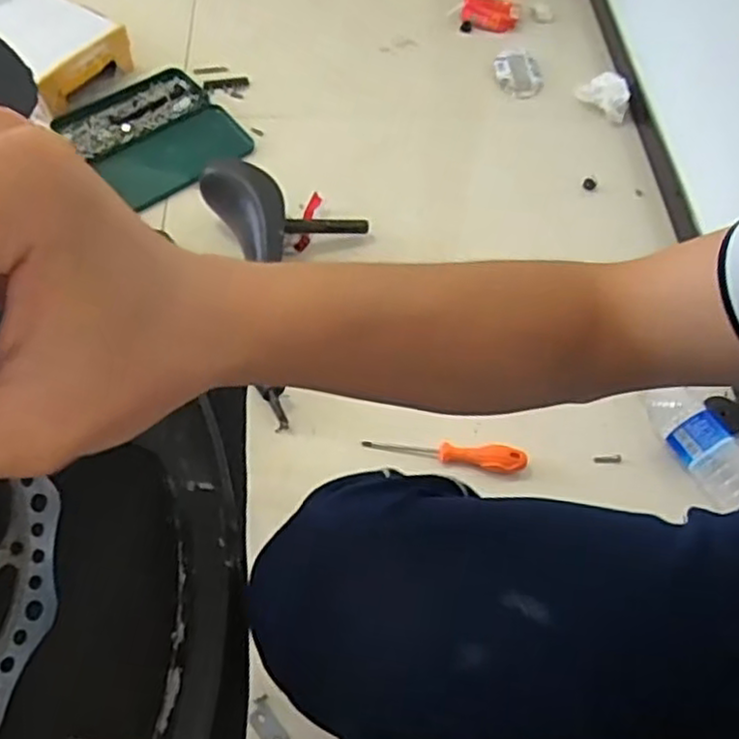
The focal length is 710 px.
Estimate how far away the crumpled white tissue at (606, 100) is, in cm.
125.5
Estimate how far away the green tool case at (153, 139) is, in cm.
119.9
